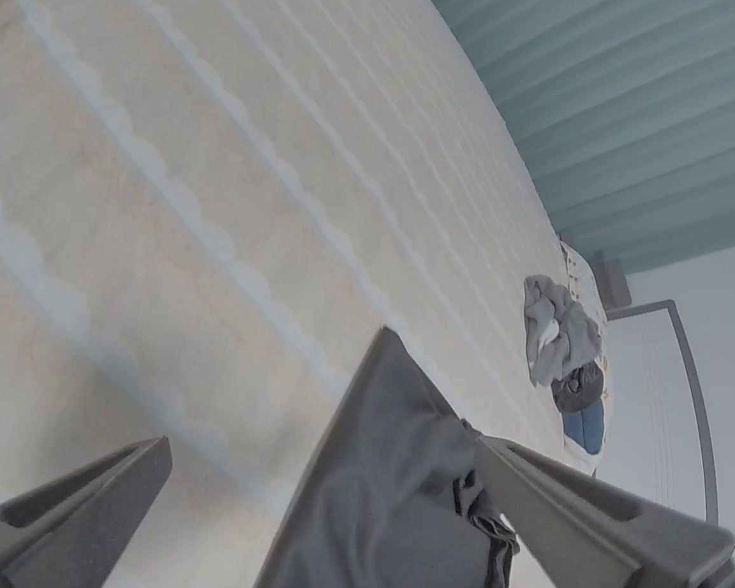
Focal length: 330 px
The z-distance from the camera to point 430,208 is 37 centimetres.
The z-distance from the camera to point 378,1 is 46 centimetres.
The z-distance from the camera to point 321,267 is 22 centimetres.
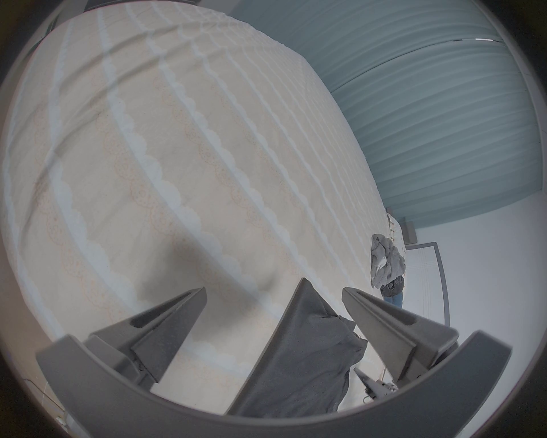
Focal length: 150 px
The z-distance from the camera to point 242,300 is 14 centimetres.
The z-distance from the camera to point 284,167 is 23 centimetres.
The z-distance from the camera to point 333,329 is 21 centimetres.
